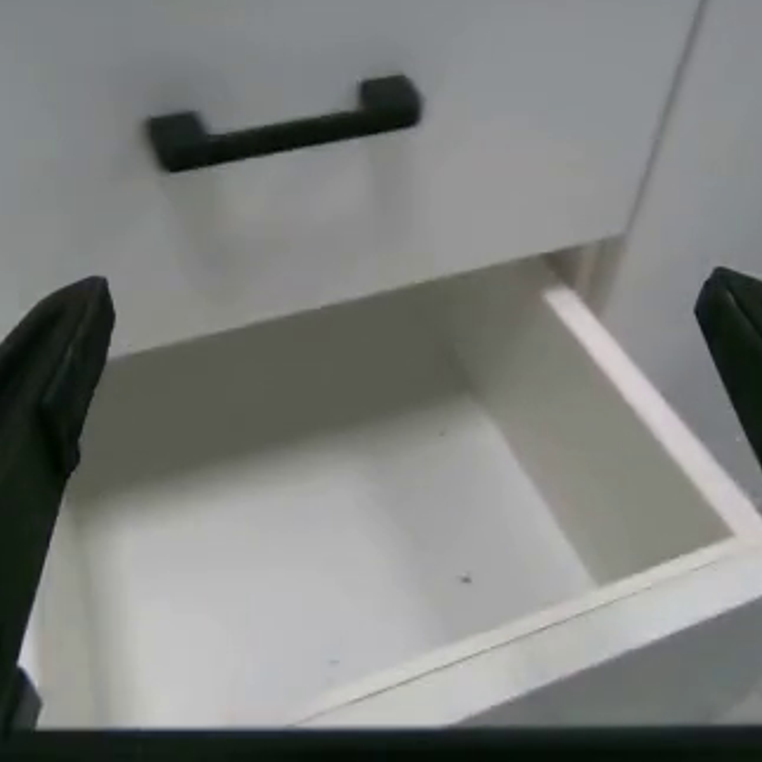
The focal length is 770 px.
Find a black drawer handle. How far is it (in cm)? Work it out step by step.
Position in the image: (187, 149)
Opposite edges: (151, 147), (421, 100)
Size in the image = sqrt((421 - 151)^2 + (147 - 100)^2) = 274 px
Physical size: about 10.2 cm
Depth = focal length * physical size / size in the image = 770 * 10.2 / 274 = 28.7 cm
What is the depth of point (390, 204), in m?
0.343
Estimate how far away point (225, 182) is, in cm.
30.5
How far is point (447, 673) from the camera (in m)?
0.258
